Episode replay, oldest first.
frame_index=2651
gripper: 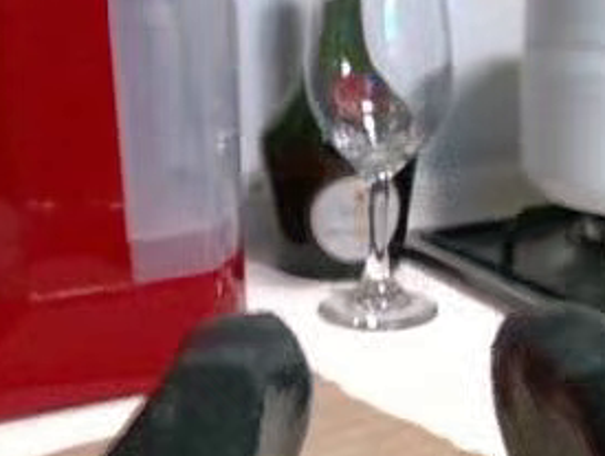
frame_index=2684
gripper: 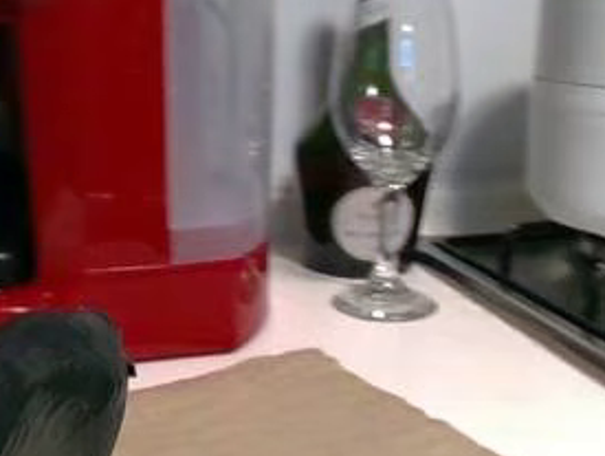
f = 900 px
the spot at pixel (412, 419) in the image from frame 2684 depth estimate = 40.3 cm
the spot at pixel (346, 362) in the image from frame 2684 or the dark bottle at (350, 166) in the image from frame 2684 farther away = the dark bottle at (350, 166) in the image from frame 2684
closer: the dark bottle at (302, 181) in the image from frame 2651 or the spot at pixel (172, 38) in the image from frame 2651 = the spot at pixel (172, 38) in the image from frame 2651
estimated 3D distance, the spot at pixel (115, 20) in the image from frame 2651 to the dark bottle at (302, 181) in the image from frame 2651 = 19.0 cm
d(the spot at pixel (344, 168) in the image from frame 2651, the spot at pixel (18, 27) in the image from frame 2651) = 21.0 cm
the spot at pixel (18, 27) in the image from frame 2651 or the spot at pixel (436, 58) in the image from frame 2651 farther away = the spot at pixel (436, 58) in the image from frame 2651
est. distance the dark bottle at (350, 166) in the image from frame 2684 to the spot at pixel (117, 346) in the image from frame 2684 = 48.1 cm
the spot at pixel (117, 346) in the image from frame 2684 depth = 9.6 cm
